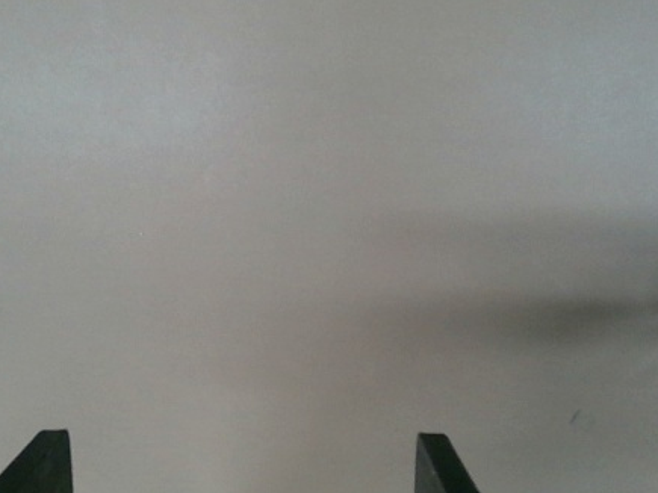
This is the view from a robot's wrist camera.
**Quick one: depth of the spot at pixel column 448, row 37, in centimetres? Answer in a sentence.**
Its depth is about 61.6 centimetres.

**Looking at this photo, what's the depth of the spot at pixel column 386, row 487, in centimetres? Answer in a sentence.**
The camera is 69.0 centimetres from the spot at pixel column 386, row 487.

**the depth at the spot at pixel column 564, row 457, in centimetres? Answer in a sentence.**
Its depth is about 69.2 centimetres.

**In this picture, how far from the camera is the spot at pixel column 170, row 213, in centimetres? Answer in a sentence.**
I'd say 63.4 centimetres.

